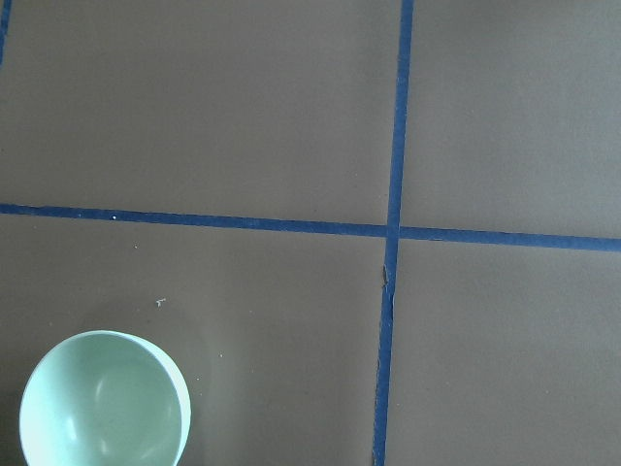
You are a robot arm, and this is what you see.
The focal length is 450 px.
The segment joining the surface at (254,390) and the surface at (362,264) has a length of 14.0 cm.
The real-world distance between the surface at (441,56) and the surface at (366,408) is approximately 29.9 cm.
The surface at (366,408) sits 36.4 cm from the camera.
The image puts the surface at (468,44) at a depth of 37.8 cm.
